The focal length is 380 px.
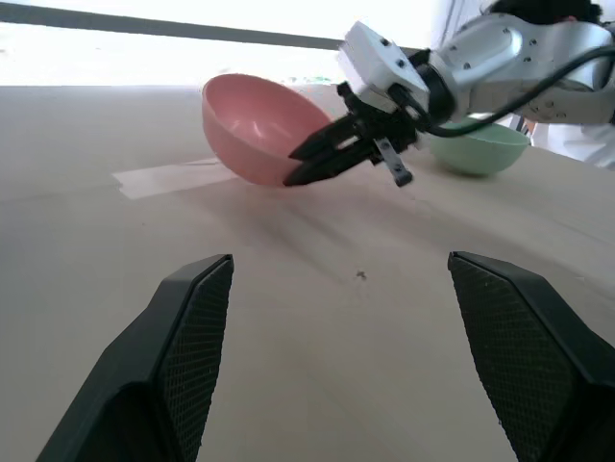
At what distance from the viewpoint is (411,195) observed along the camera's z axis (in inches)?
16.19

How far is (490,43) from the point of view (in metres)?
0.271

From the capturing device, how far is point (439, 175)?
483mm

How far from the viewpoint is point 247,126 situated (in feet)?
1.295

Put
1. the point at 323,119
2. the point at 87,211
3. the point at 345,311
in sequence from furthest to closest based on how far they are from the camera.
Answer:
the point at 323,119 → the point at 87,211 → the point at 345,311

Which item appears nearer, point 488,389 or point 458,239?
point 488,389

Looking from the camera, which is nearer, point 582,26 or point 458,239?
point 582,26

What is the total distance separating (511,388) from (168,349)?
0.211 ft

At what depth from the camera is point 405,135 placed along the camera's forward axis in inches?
11.98

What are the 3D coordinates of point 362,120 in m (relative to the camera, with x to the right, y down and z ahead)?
(0.043, -0.088, 0.298)

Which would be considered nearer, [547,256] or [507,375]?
[507,375]

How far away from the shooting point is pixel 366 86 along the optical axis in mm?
250

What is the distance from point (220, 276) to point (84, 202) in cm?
27.8

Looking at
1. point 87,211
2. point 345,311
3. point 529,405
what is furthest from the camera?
point 87,211

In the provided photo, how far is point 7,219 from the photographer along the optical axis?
27.7 cm

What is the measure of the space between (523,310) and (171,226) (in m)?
0.271

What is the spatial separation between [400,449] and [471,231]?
0.253m

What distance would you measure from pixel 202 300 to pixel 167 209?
26.1 cm

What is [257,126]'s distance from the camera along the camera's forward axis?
0.401 metres

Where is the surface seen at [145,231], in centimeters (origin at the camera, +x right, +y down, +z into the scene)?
(-12.3, -0.1, 28.7)

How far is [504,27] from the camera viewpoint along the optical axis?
0.269 m

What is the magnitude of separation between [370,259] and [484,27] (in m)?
0.191

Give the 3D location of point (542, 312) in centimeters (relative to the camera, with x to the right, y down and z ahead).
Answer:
(4.1, 1.4, 6.7)
